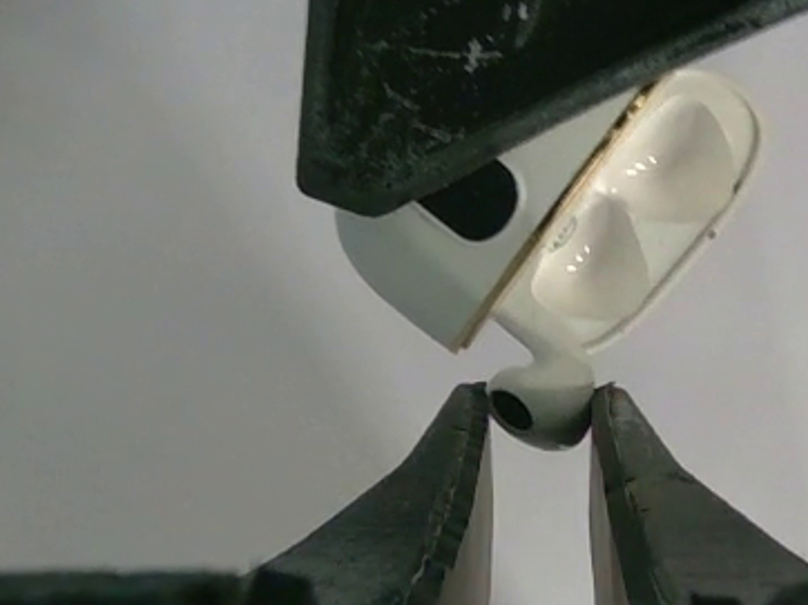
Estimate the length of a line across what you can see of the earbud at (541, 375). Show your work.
Actual size ≈ 2.0 cm
Endpoints: (535, 446), (547, 314)
Size in the image = √((547 - 535)² + (446 - 314)²) = 133 px
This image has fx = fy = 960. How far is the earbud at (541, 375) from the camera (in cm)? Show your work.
Depth = focal length × actual size / size in the image = 960 × 2.0 / 133 = 14.4 cm
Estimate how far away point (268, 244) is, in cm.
59.9
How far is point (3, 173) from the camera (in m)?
0.572
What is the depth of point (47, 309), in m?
0.580
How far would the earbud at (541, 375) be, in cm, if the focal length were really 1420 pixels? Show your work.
Depth = focal length × actual size / size in the image = 1420 × 2.0 / 133 = 21.4 cm
